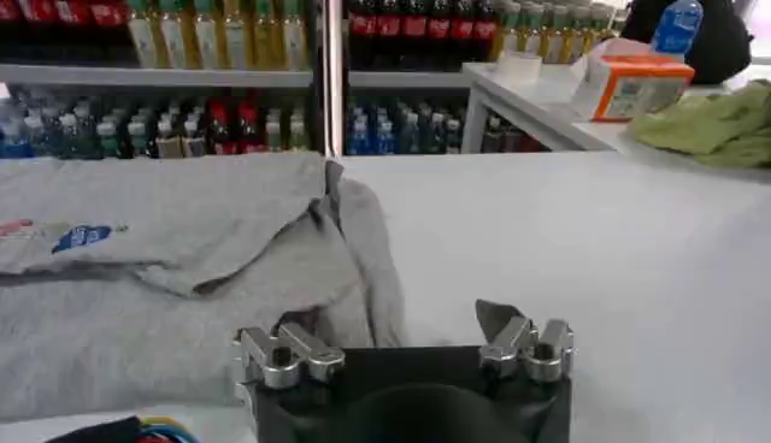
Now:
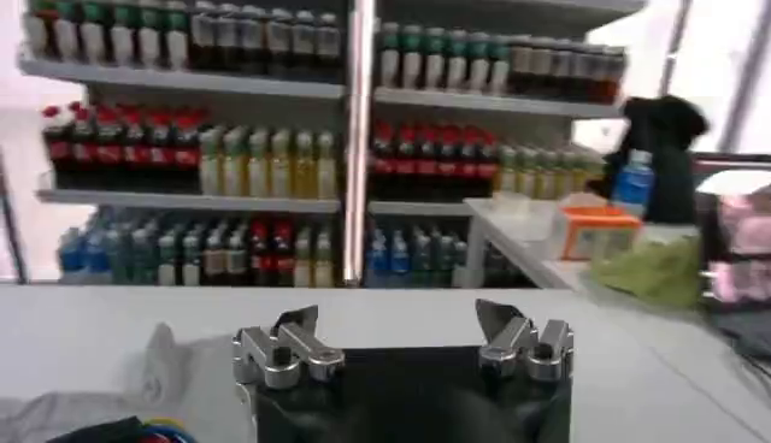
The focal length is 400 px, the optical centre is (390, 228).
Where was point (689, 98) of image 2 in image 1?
out of view
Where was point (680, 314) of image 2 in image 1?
[751, 175]
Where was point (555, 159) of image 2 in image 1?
[565, 15]
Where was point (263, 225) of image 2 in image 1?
[223, 107]
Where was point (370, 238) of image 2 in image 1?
[350, 118]
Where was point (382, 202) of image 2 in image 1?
[363, 73]
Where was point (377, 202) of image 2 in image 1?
[357, 73]
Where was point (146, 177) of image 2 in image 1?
[60, 44]
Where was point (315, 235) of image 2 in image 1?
[286, 117]
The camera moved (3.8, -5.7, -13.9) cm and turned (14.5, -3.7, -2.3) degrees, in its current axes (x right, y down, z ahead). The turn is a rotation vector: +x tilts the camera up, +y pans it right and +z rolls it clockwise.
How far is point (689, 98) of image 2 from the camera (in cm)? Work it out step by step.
Same point in image 1: out of view, so can't triangulate
Depth by eye ≈ 201.5 cm
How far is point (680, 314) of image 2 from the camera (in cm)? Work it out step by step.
Same point in image 1: (751, 175)
Lens distortion: small
Without the rotation = (751, 175) rotated by (-14.5, 3.7, 2.3) degrees = (802, 293)
Shift in x = 802 - 680 = 122 px
Pixels from centre = 802 - 390 = 412 px
Depth = (focal length * move right - pixels from centre * move ahead) / shift = (400 * 3.8 - 412 * (-13.9)) / 122 = (1520 - (-5726.8)) / 122 = 7246.8 / 122 = 59.4 cm
